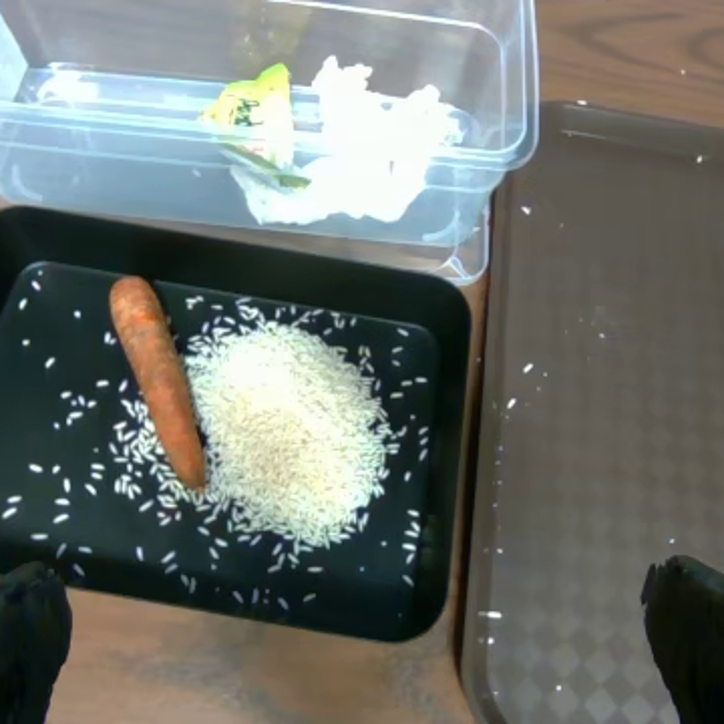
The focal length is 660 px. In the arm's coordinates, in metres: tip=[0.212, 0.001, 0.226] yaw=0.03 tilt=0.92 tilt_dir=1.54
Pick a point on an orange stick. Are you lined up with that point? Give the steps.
Orange stick: pixel (135, 304)
Spot straight below the gripper: (304, 654)
Gap right in the image ≈ -0.096 m
Gap up in the image ≈ 0.166 m
Image right, in the arm's axes = (cos(yaw), sin(yaw)) = (cos(0.03), sin(0.03)) = (1.000, 0.030)
Image up, in the arm's axes = (-sin(yaw), cos(yaw)) = (-0.030, 1.000)
Move = gap right · image right + gap up · image up = -0.096 · (1.000, 0.030) + 0.166 · (-0.030, 1.000) = (-0.101, 0.163) m
New position = tip + move = (0.212, 0.001) + (-0.101, 0.163) = (0.111, 0.164) m
Distance to move = √((-0.101)² + 0.163²) = 0.192 m
Lined up (within 0.02 m)? 0.192 ≥ 0.02, so no
